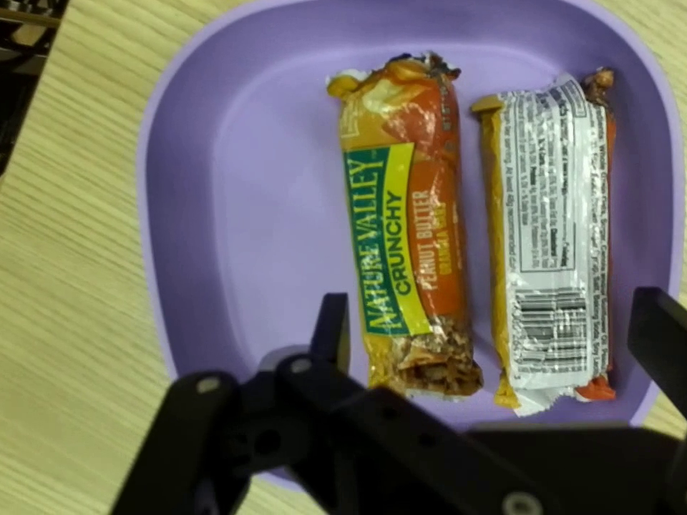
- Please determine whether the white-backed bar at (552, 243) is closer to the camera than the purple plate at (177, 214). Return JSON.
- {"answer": true}
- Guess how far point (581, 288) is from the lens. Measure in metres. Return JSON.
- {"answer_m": 0.170}
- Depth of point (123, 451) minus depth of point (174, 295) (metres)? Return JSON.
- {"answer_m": 0.051}
